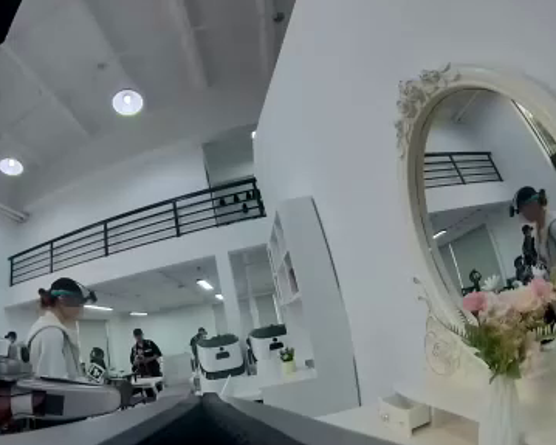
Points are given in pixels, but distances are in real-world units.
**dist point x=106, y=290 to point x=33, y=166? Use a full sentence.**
The estimated distance from point x=33, y=166 to point x=106, y=290 is 11.0 ft.

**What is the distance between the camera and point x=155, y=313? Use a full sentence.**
Judging by eye, point x=155, y=313 is 14.3 ft from the camera.

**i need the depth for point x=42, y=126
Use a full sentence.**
From the lens, point x=42, y=126 is about 9.9 ft away.

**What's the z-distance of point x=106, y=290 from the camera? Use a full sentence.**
Seen from the camera, point x=106, y=290 lies at a depth of 11.0 ft.

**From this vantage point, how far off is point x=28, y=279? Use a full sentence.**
Relative to the camera, point x=28, y=279 sits at a depth of 9.1 ft.

